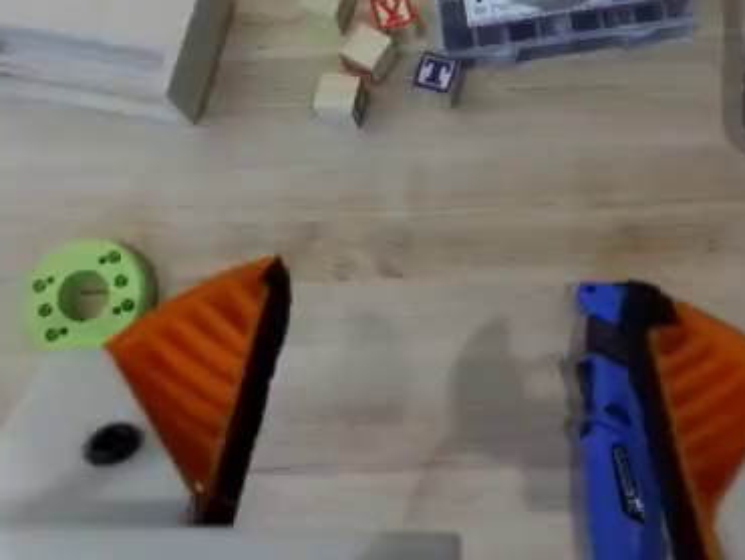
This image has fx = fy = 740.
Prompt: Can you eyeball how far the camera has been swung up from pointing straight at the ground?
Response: 14 deg

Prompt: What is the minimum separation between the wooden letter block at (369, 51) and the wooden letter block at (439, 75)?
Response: 2.3 centimeters

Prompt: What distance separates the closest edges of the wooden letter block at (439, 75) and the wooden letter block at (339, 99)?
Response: 3.7 centimeters

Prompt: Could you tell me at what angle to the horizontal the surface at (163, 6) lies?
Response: 1 deg

